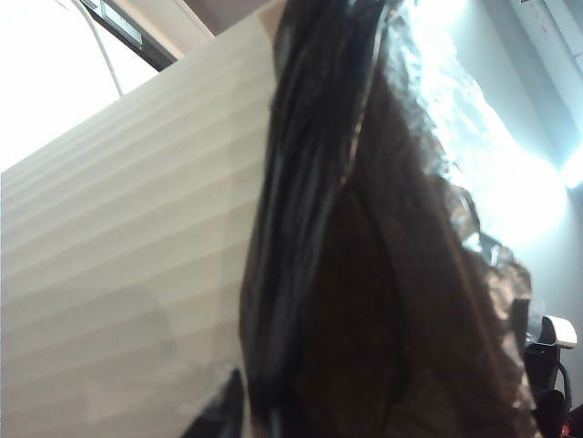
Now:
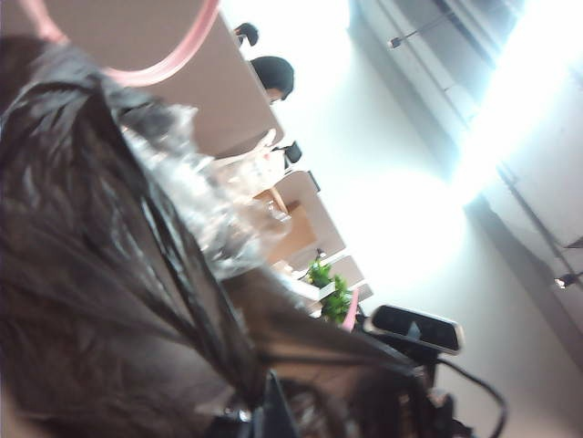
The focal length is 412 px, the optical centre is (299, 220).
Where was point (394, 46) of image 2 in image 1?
[522, 1]
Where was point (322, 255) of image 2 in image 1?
hidden
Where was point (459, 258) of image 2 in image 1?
[552, 246]
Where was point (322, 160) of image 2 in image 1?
hidden
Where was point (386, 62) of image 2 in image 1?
[508, 17]
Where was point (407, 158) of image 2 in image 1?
[514, 128]
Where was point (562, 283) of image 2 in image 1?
out of view
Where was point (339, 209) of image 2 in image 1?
hidden
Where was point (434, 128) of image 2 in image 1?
[551, 98]
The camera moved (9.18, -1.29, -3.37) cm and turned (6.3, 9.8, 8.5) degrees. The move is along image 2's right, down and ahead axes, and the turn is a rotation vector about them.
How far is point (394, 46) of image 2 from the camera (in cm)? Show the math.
In image 1: (522, 1)
Lens distortion: small
Without the rotation = (522, 1) rotated by (-6.3, -9.8, -8.5) degrees = (403, 46)
Disparity in x = 403 - 394 = 9 px, too small to triangulate
Estimated depth ≈ 514.6 cm
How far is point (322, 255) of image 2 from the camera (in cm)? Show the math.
In image 1: hidden, so can't triangulate
Estimated depth ≈ 219.1 cm
